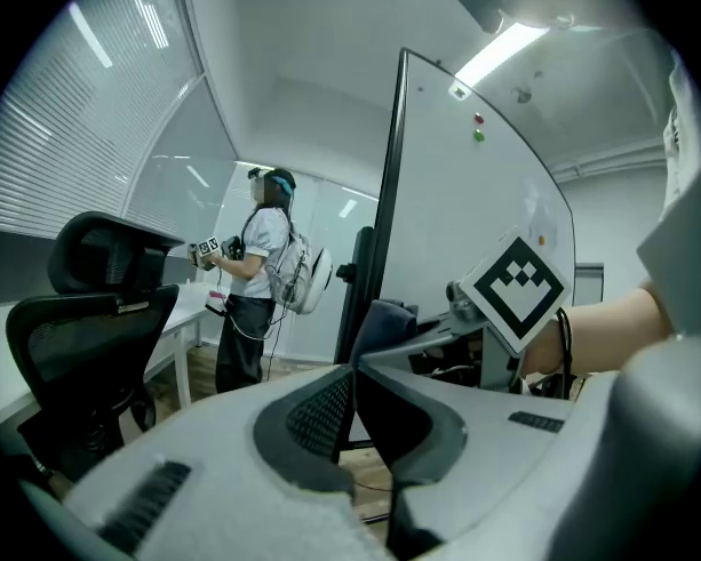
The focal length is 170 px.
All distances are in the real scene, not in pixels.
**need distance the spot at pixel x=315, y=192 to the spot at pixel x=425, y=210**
7.2ft

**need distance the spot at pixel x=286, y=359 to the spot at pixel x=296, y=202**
6.4ft

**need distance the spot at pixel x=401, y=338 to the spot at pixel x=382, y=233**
0.4ft

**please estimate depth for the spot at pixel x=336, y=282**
7.0ft

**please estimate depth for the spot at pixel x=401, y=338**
0.5ft

